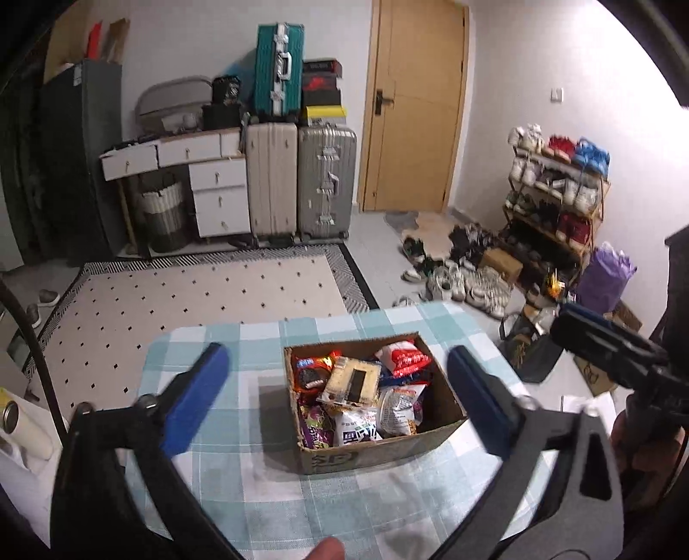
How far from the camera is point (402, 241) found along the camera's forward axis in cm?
187.8

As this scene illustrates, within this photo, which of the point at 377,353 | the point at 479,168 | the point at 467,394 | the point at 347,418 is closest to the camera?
the point at 467,394

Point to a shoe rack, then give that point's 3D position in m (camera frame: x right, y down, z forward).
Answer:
(556, 194), at (1.201, -0.413, 1.041)

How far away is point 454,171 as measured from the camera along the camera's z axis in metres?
2.283

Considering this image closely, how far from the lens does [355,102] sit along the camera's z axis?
175.8cm

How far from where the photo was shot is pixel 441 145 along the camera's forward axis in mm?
2112

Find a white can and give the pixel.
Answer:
[22, 431]

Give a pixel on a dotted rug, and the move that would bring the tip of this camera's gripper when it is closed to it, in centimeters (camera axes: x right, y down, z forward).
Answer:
[203,293], offset (-69.3, 8.8, 110.8)

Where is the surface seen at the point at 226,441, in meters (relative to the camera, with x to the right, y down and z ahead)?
(-0.161, 0.249, 0.300)

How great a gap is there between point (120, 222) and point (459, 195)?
2974 mm

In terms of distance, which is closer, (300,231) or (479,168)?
(300,231)

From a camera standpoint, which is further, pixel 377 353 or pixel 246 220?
pixel 246 220

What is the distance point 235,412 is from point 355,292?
40.59 inches

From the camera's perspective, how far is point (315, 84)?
1.358m

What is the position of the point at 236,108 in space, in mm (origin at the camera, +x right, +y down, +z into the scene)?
(-594, -945, 1262)

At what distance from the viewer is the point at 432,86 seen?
1777mm

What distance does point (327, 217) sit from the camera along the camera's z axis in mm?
1687

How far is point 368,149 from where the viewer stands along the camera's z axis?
200.7cm

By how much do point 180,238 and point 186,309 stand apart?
0.689 m

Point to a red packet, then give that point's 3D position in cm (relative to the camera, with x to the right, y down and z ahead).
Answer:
(405, 358), at (8.8, 11.5, 32.3)

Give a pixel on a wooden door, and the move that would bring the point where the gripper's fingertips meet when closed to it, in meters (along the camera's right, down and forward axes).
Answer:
(416,108), offset (0.664, -1.398, 1.740)

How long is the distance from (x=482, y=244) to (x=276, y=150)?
153.0 centimetres

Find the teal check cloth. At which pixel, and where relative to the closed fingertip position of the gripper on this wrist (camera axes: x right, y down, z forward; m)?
(241, 474), offset (-0.129, 0.242, 0.130)
